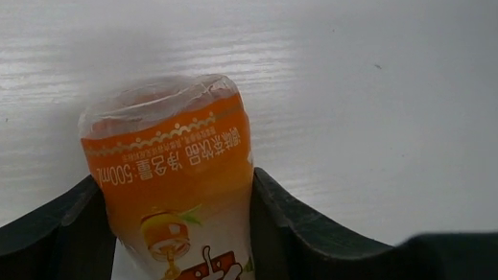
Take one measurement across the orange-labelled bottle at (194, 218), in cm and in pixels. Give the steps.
Actual span: about 4.6 cm
Opposite edges: (110, 225), (248, 215)
Apparent span = sqrt((248 - 110)^2 + (225 - 215)^2) = 138 px
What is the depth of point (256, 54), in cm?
17.4
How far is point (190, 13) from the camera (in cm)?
16.5
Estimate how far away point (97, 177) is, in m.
0.121
